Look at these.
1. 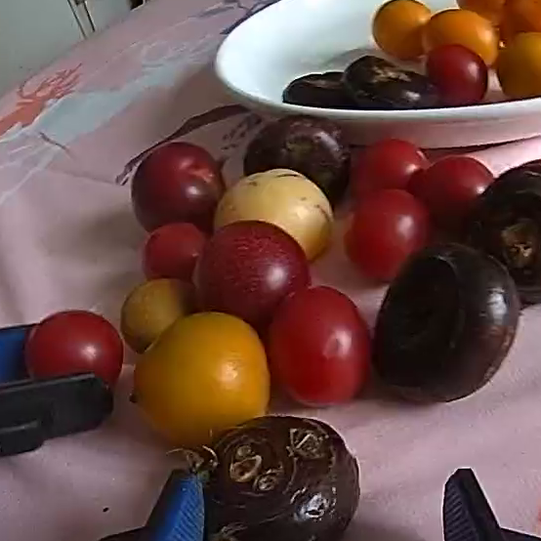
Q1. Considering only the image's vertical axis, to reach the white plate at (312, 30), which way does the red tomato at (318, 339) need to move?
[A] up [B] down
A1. A

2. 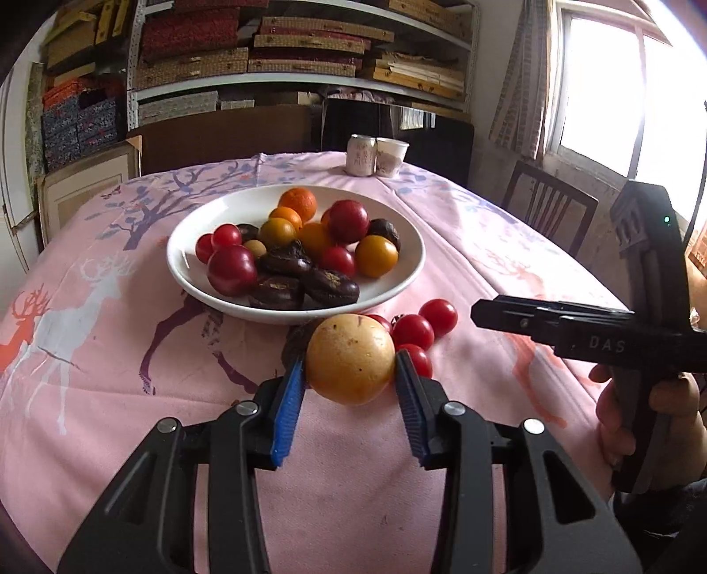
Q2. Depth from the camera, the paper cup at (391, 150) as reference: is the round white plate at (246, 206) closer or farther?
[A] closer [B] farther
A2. A

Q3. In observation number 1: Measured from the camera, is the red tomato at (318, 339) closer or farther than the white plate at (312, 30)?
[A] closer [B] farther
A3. A

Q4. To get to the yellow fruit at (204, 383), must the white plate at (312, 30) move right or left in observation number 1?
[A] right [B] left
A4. B

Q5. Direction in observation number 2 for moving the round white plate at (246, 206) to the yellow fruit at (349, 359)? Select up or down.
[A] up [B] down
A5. B

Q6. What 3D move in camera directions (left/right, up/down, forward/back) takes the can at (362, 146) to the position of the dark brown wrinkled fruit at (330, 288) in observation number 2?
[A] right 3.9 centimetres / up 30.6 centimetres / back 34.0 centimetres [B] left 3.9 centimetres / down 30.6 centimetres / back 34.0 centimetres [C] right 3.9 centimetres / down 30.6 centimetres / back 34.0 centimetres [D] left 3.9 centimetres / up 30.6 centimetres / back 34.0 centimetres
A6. B

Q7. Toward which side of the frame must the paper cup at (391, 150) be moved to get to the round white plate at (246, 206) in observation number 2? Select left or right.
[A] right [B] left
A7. B

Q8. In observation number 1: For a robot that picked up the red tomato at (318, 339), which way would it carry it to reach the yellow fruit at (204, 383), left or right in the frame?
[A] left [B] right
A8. A

